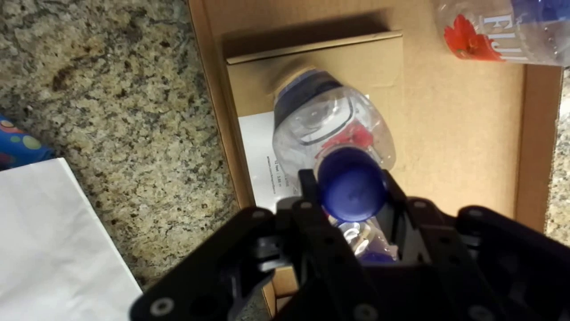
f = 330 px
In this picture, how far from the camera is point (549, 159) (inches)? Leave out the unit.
13.5
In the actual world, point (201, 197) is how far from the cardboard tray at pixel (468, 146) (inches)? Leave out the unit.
12.0
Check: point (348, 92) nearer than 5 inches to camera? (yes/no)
no
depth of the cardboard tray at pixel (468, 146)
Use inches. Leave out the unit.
14.5
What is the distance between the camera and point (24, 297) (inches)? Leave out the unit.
8.5
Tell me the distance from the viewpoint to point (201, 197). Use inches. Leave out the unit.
14.2
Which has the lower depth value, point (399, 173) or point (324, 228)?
point (324, 228)
